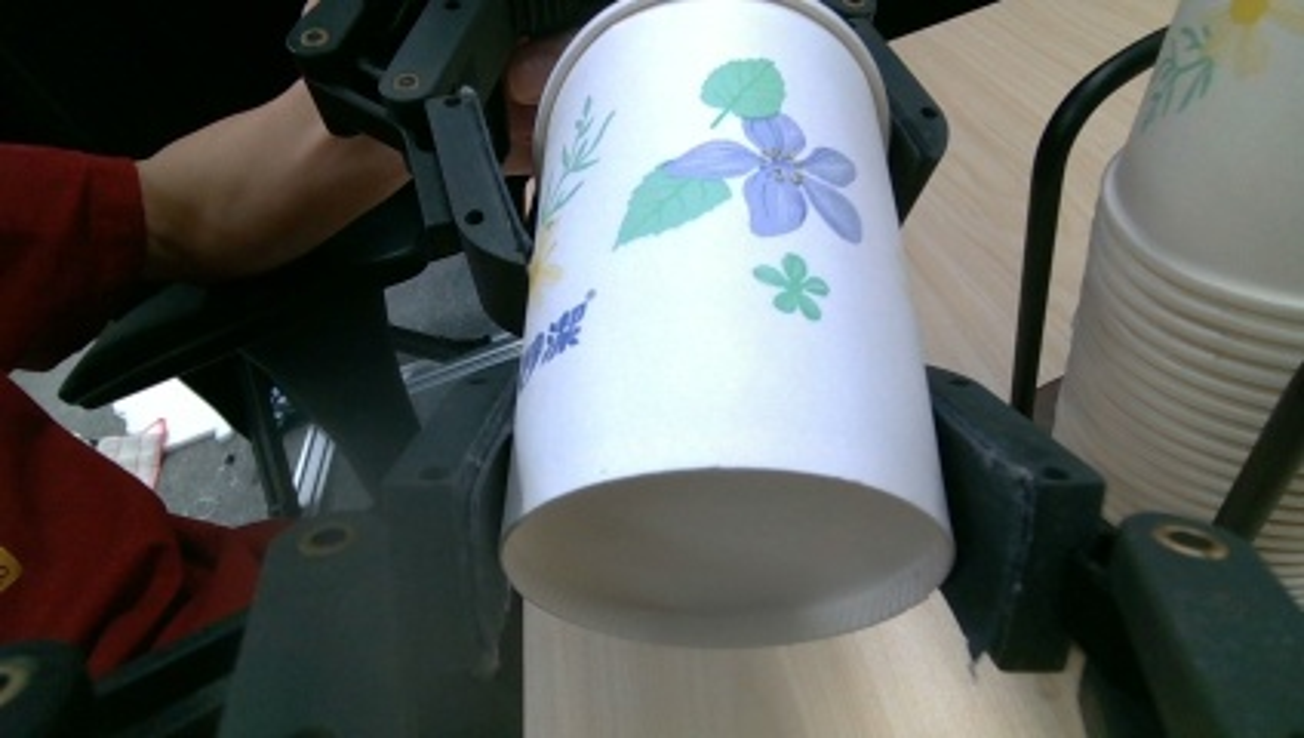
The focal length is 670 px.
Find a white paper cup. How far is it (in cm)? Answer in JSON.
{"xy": [727, 515], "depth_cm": 6.1}
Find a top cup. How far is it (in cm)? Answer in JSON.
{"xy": [1210, 161], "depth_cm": 10.8}
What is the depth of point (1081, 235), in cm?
28.1
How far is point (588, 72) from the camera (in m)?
0.090
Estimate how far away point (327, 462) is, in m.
1.320
